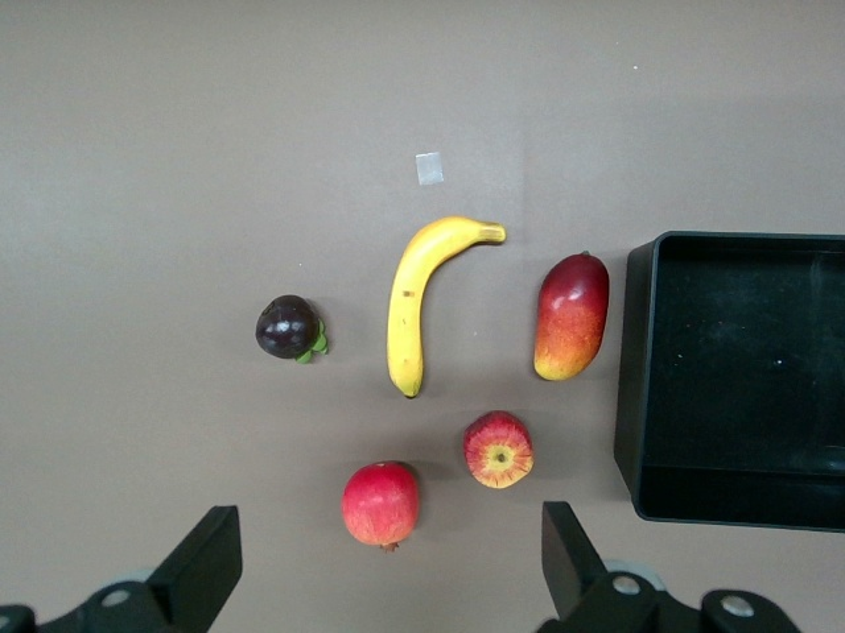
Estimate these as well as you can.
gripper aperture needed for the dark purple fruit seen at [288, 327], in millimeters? 61 millimeters.
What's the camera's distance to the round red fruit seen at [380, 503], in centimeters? 47.9 centimeters.
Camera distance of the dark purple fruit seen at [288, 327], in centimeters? 47.7 centimeters.
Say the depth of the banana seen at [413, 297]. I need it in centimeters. 48.2 centimeters.
